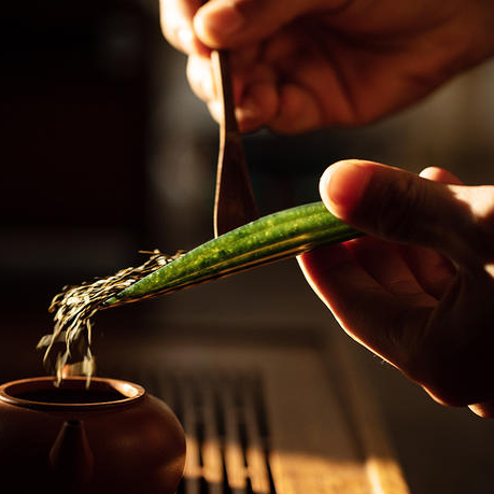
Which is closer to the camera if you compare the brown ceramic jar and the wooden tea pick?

The brown ceramic jar.

